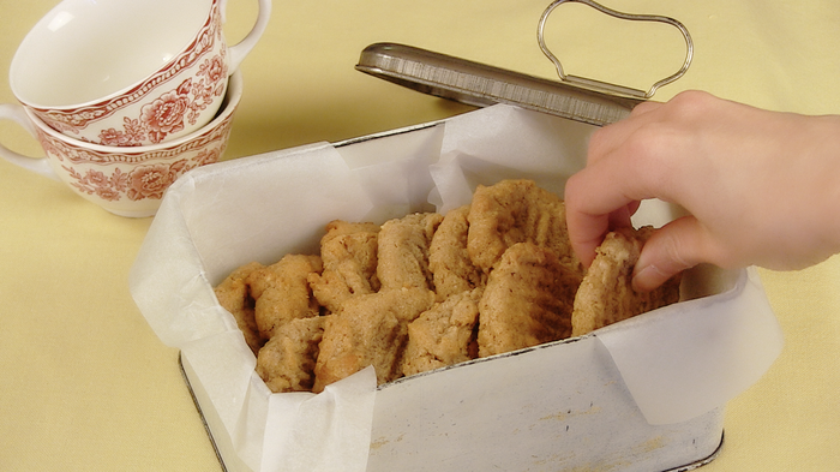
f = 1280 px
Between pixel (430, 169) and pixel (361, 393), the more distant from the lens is pixel (430, 169).
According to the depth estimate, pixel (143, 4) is 0.65 m from the camera.
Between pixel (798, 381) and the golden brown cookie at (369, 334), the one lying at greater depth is pixel (798, 381).
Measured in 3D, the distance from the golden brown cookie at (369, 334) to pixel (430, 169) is 0.12 m.
